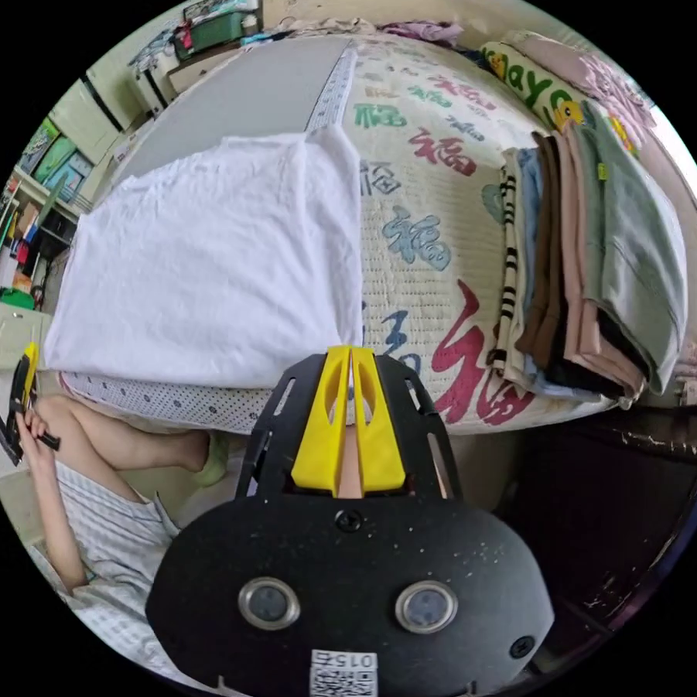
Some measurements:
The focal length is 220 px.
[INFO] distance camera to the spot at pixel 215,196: 243 millimetres.
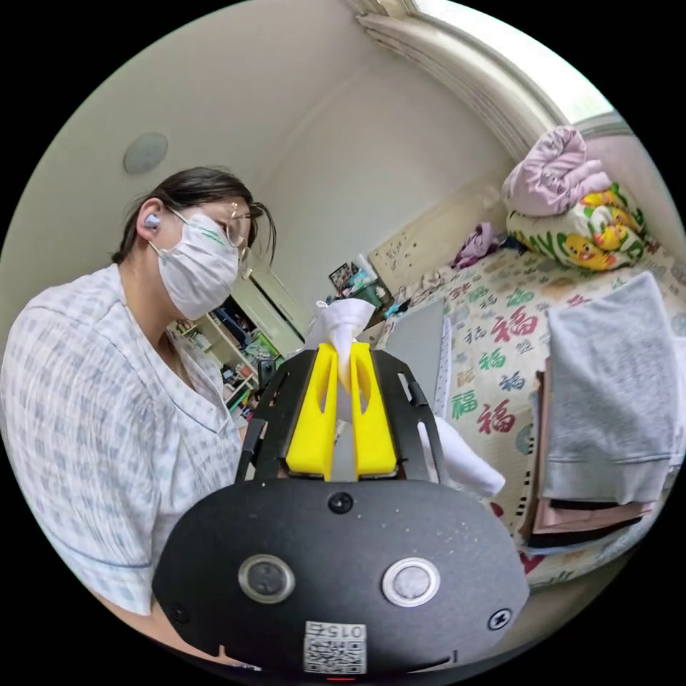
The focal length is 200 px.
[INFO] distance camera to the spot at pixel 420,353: 1101 millimetres.
